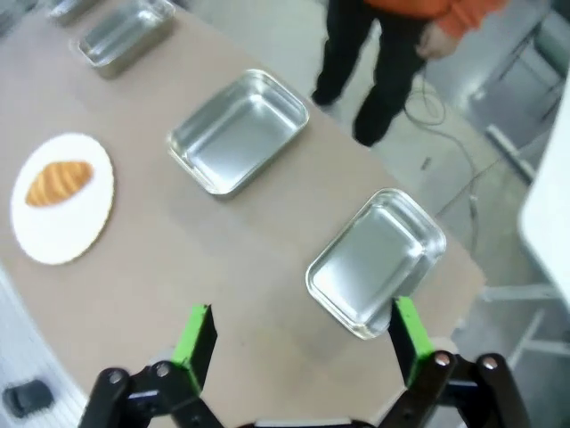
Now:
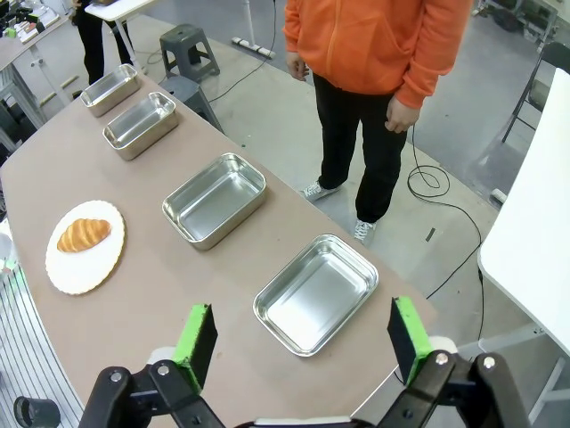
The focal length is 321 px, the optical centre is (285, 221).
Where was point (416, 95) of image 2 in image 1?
[461, 28]
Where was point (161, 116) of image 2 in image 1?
[153, 22]
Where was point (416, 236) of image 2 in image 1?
[411, 164]
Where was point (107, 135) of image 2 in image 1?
[83, 49]
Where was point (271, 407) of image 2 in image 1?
[320, 389]
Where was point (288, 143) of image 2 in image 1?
[276, 53]
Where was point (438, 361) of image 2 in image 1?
on the gripper
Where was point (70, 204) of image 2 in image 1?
[37, 141]
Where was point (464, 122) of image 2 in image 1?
[463, 53]
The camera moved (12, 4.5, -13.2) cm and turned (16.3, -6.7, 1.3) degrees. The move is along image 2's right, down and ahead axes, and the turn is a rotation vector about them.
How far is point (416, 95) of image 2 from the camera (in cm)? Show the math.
Match in image 1: (461, 28)
Lens distortion: too large to triangulate
Depth by eye ≈ 73.4 cm
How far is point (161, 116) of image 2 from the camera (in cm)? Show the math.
Match in image 1: (153, 22)
Lens distortion: too large to triangulate
Depth by eye ≈ 76.8 cm
